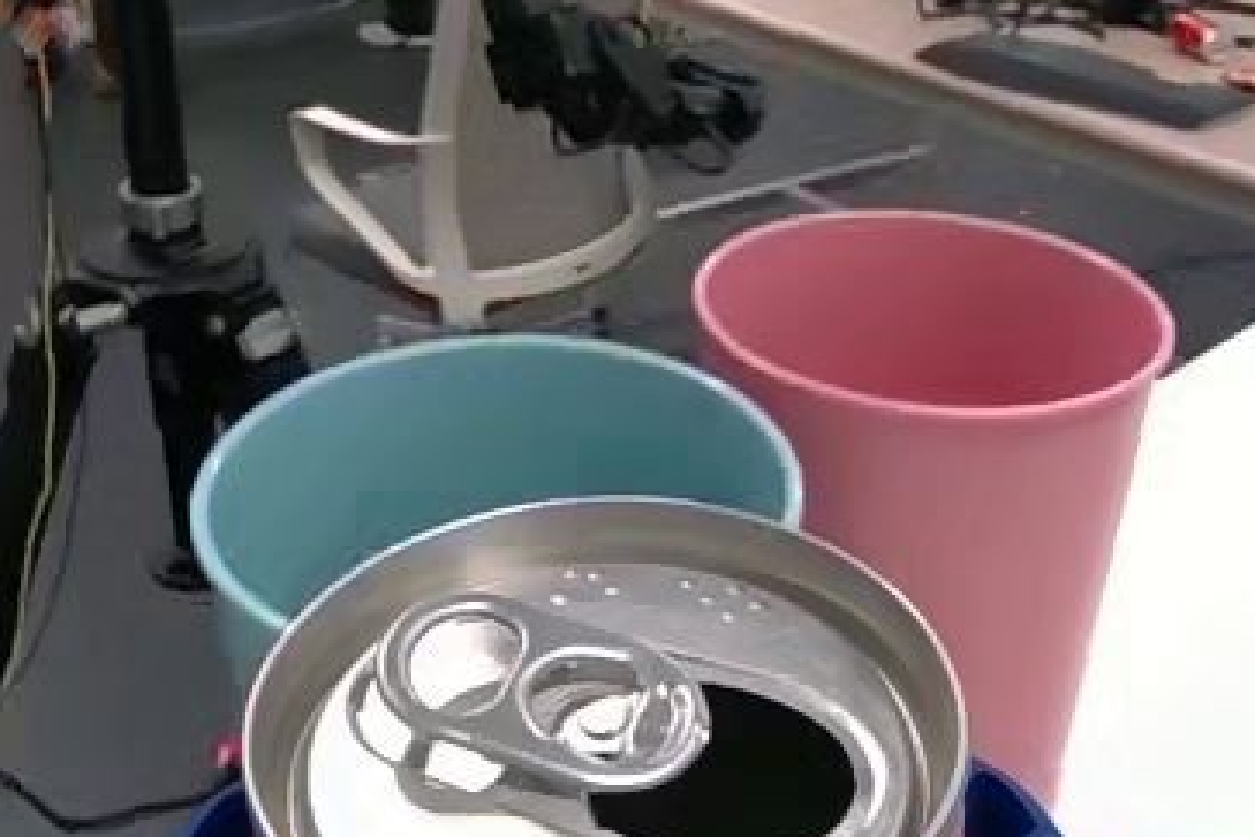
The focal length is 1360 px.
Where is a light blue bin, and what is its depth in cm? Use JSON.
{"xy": [330, 475], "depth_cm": 42.2}
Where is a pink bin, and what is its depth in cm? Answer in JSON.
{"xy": [987, 430], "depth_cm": 40.4}
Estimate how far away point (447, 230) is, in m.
1.98
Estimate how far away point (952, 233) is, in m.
0.54
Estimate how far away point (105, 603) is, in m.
2.03
